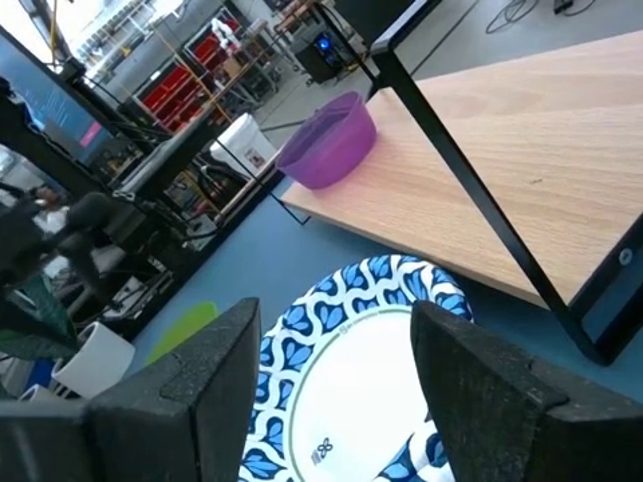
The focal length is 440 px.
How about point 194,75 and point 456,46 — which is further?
point 194,75

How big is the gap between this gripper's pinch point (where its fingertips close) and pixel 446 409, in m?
0.04

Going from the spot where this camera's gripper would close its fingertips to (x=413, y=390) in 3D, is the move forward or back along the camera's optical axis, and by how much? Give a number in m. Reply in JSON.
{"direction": "forward", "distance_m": 0.155}

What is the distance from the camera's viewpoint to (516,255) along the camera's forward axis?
180mm

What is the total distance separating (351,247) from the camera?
45.3cm

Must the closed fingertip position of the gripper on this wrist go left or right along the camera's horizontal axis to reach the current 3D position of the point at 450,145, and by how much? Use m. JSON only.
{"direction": "right", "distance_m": 0.039}

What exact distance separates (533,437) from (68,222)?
0.44 m

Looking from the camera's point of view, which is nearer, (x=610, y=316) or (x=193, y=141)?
(x=610, y=316)

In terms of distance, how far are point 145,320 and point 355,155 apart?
19.29 inches

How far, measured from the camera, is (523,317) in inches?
10.46

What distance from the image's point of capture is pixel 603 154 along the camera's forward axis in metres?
0.24

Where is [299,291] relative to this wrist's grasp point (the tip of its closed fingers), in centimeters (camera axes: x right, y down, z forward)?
(-2.8, 3.5, 35.1)

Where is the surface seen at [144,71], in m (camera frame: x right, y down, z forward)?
(-1.789, -1.706, 4.224)

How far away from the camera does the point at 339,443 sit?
0.28 m

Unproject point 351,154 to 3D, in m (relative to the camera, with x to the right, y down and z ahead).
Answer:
(0.031, -0.091, 0.456)

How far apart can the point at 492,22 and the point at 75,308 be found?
3231 millimetres

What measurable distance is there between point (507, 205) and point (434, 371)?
0.673 feet

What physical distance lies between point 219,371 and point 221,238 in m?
0.71

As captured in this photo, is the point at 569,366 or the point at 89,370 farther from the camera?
the point at 89,370

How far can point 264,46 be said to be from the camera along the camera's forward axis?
429.9cm

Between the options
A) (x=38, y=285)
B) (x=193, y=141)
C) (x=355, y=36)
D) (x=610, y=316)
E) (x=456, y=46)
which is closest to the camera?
(x=610, y=316)

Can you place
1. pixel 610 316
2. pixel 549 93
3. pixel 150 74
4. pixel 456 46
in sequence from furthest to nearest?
1. pixel 150 74
2. pixel 456 46
3. pixel 549 93
4. pixel 610 316

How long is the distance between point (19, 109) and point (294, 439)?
1.939 feet

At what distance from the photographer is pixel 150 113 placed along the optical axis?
170.69 inches

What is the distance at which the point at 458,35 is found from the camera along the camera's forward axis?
10.928 ft

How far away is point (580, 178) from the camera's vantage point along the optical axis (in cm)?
24.4

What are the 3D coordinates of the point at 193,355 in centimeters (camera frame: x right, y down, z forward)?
(-2.2, 2.0, 7.2)
